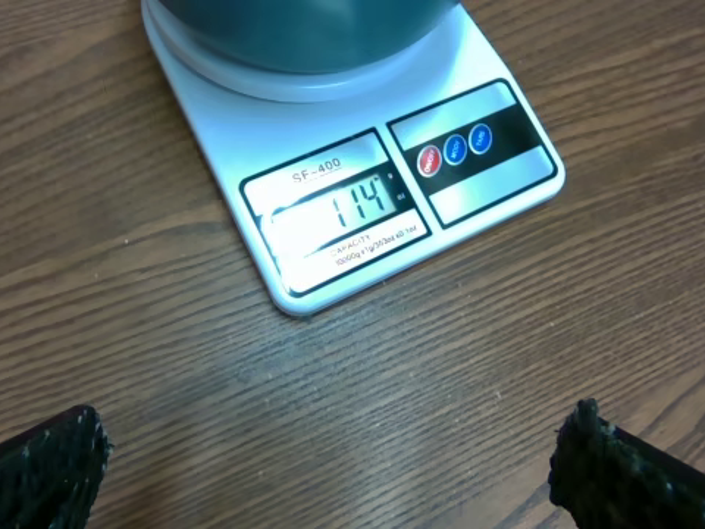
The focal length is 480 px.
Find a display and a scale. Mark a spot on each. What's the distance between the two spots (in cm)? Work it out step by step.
Display: at (316, 221), depth ≈ 20.2 cm
Scale: at (378, 159), depth ≈ 21.2 cm
Gap in the image plane ≈ 3.9 cm
Depth gap = 21.2 - 20.2 = 1.0 cm
Distance = √(gap in the image plane² + depth gap²) = √(3.9² + 1.0²) = 4.0 cm
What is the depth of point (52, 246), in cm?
20.6
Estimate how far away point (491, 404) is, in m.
0.20
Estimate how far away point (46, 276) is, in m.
0.20
